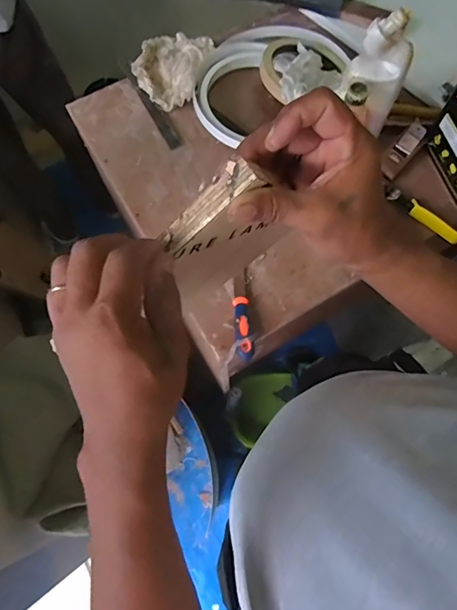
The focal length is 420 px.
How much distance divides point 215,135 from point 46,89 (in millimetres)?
601

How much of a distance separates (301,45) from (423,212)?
40.8cm

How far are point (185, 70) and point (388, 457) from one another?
31.91 inches

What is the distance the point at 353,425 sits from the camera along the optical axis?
307mm

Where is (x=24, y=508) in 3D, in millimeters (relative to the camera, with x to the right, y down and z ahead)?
(-408, 408, 847)

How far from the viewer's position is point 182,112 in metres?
0.833

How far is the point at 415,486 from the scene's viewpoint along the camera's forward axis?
24.0 cm

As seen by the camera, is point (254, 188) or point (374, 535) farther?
point (254, 188)

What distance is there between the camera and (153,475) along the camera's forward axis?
0.262m

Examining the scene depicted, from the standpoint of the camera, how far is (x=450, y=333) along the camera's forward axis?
1.124 ft

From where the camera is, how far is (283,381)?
1.374 m

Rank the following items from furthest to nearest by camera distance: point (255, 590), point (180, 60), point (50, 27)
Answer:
point (50, 27) > point (180, 60) > point (255, 590)

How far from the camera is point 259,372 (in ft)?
4.571

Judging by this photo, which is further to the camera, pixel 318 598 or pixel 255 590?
pixel 255 590

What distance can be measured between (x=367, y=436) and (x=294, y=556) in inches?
3.65

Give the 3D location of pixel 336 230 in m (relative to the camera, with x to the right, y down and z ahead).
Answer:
(0.073, -0.050, 0.285)

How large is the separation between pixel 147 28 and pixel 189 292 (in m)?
1.714

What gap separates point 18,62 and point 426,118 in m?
0.935

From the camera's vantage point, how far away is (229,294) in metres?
0.728

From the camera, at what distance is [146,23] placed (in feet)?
6.180

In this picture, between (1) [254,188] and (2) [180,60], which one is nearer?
(1) [254,188]

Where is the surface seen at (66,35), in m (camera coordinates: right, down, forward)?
(-0.714, -1.187, 1.860)

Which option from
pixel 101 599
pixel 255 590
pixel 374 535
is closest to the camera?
pixel 374 535
